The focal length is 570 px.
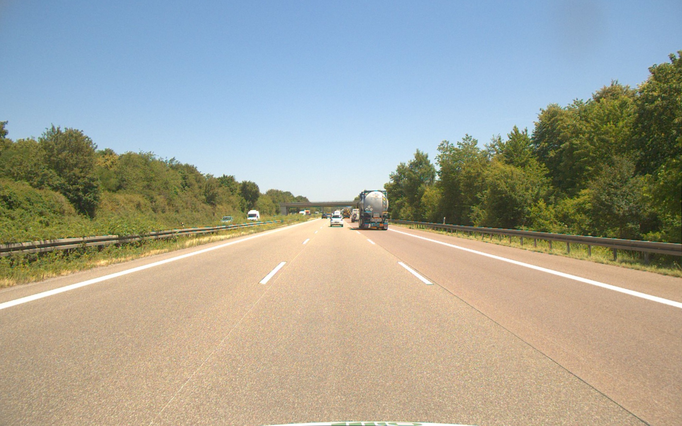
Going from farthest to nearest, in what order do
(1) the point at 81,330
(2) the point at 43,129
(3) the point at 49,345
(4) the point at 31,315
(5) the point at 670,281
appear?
(2) the point at 43,129 > (5) the point at 670,281 > (4) the point at 31,315 > (1) the point at 81,330 > (3) the point at 49,345

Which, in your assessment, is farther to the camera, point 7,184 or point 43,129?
point 43,129

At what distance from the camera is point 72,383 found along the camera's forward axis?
5088mm

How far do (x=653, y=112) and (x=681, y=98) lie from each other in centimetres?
1663

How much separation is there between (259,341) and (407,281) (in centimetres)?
680

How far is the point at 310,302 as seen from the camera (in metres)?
9.95

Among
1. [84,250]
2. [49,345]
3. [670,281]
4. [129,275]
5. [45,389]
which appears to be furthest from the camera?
[84,250]

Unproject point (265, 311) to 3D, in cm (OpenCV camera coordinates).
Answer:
(-127, 153, 904)

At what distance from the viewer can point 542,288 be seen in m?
12.0

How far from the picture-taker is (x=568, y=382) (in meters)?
5.33

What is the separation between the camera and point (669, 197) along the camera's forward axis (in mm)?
19685

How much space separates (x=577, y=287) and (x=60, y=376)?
1026 cm

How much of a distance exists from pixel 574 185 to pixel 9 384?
45.3 meters

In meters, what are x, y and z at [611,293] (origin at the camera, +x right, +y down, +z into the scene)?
(5.23, 1.58, 11.34)

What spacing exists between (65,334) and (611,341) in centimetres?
678

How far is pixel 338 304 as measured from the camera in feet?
32.0

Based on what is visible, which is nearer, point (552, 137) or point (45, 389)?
point (45, 389)

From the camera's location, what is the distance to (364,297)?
10531 mm

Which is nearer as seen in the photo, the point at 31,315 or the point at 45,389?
the point at 45,389

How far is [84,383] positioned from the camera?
506 centimetres

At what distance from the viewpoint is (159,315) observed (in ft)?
28.6

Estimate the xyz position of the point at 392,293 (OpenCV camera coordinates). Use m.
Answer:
(0.89, 1.56, 11.15)

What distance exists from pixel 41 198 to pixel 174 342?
6300 cm
